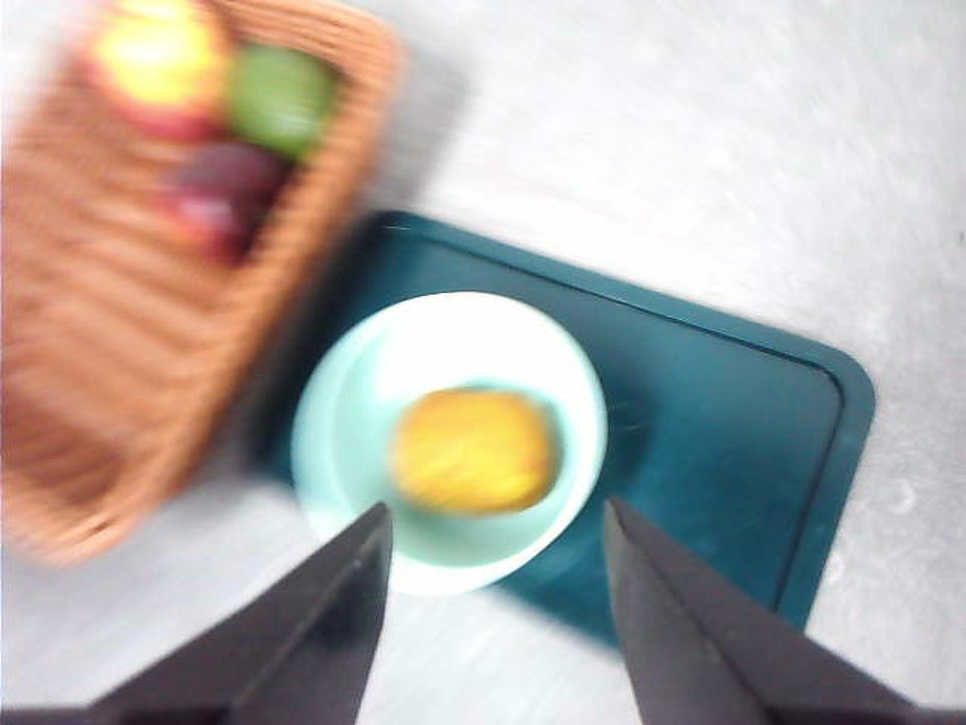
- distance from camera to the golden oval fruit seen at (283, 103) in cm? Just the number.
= 33.7
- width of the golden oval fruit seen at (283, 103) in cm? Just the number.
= 5.4
